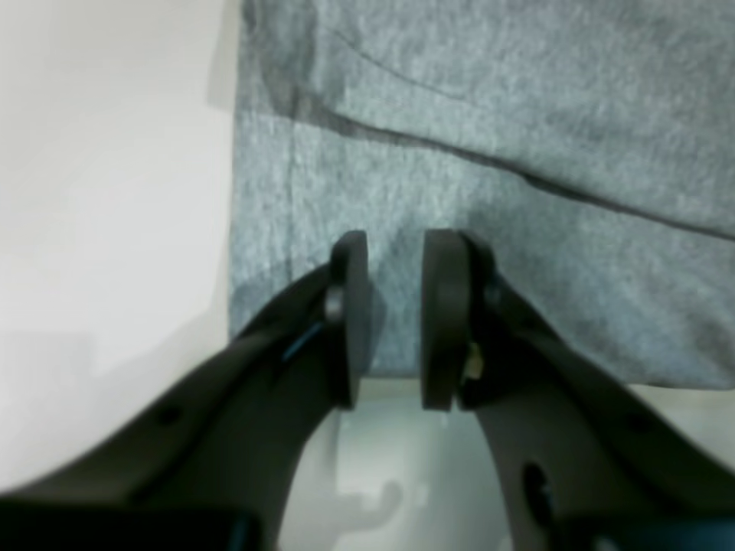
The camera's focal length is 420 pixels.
distance camera pixel (53,117)
A rough figure will do. -> roughly 13 centimetres
distance camera pixel (397,80)
A rough figure will do. -> roughly 16 centimetres
distance camera pixel (188,291)
A rough figure will do. -> roughly 14 centimetres
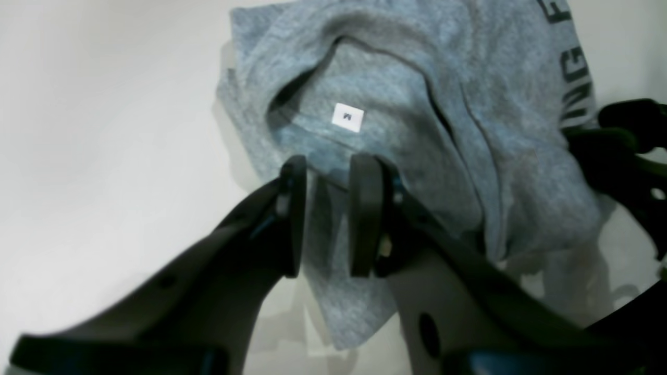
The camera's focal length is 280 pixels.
distance camera pixel (296,303)
A rough figure will do. -> roughly 18 centimetres
distance camera pixel (194,231)
A rough figure will do. -> roughly 16 centimetres
distance camera pixel (286,290)
A rough figure will do. -> roughly 18 centimetres
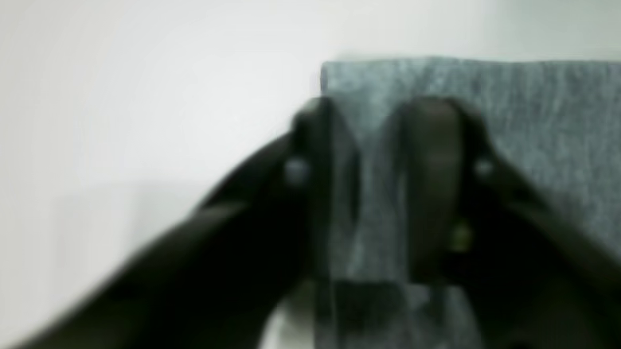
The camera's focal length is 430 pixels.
distance camera pixel (510,48)
A rough figure will do. -> roughly 11 centimetres
distance camera pixel (121,15)
A rough figure will do. -> roughly 12 centimetres
distance camera pixel (294,47)
A rough figure will do. -> roughly 12 centimetres
